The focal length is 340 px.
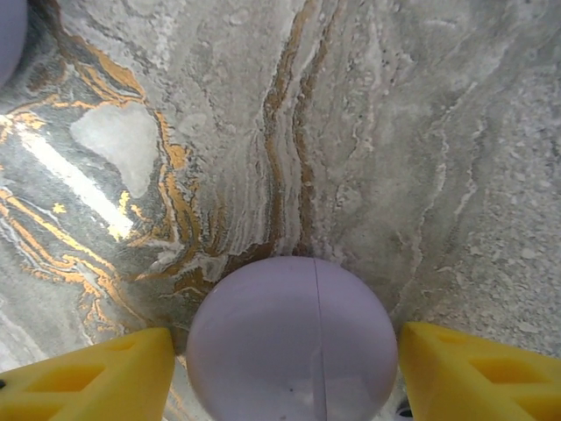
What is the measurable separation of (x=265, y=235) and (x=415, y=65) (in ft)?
0.167

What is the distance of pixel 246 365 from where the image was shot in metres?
0.073

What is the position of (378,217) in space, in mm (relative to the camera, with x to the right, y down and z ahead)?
(23, 2, 83)

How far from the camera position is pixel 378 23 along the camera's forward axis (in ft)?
0.228

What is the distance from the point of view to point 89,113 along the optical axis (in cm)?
7.6

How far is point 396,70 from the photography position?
0.237 ft

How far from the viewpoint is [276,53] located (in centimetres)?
7.1

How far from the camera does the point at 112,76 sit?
0.073 meters

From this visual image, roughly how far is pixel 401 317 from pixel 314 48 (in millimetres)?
71

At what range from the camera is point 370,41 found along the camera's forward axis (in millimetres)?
70

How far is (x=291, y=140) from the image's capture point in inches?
3.04

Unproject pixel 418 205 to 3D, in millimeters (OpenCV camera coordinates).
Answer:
(33, -1, 82)

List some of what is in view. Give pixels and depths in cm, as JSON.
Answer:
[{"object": "lilac case", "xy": [294, 342], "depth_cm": 7.2}]

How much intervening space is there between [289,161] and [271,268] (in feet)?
0.081

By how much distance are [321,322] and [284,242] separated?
22 mm
